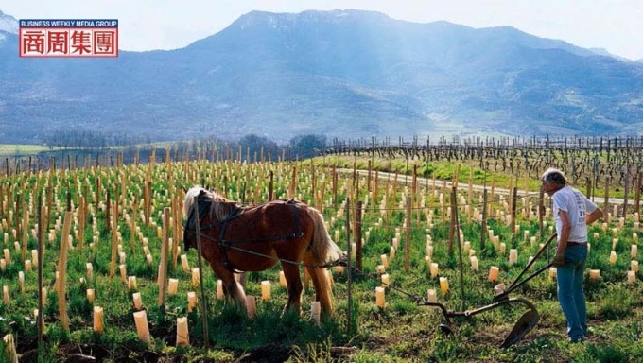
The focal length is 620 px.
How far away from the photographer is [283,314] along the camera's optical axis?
8.55 metres

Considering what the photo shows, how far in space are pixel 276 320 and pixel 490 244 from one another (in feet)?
20.4

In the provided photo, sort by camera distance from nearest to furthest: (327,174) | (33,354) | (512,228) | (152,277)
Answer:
(33,354)
(152,277)
(512,228)
(327,174)

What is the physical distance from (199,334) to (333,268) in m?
3.59

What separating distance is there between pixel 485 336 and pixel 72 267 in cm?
776

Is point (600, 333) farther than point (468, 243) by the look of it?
No

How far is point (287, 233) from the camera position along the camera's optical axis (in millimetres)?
8633

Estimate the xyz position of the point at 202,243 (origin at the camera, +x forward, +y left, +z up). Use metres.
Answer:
(9.32, 1.77, -0.93)

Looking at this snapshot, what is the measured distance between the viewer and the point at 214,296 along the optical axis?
9.69m

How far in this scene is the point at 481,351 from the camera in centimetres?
713

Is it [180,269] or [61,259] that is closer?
[61,259]

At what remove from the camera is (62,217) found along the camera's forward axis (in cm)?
1734

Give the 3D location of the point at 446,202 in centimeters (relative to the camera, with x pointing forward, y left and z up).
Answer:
(2214, -445, -76)

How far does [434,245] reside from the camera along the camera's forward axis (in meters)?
13.2

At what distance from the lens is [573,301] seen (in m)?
7.20

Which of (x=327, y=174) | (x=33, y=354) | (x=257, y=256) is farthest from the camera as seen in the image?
(x=327, y=174)

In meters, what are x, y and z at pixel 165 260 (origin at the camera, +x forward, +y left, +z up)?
(8.70, 2.18, -1.10)

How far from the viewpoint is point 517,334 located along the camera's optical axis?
24.2ft

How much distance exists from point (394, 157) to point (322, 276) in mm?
45455

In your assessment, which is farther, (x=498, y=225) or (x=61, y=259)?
(x=498, y=225)

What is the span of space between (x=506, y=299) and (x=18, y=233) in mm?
11082

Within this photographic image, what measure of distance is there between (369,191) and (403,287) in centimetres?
1247

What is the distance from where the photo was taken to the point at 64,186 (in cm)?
2620
